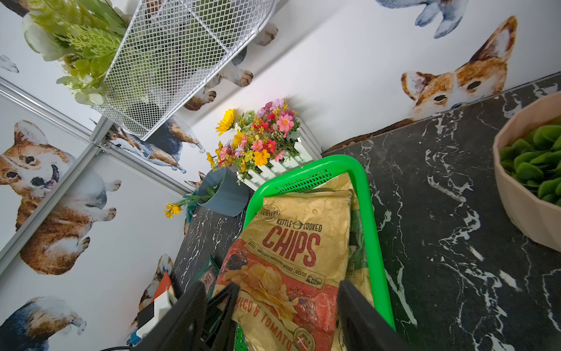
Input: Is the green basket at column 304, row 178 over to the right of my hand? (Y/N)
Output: Y
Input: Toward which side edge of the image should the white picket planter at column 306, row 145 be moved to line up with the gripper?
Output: left
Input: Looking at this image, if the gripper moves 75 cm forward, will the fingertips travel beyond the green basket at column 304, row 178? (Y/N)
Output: Y
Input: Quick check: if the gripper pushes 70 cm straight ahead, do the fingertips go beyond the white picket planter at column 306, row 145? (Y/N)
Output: Y
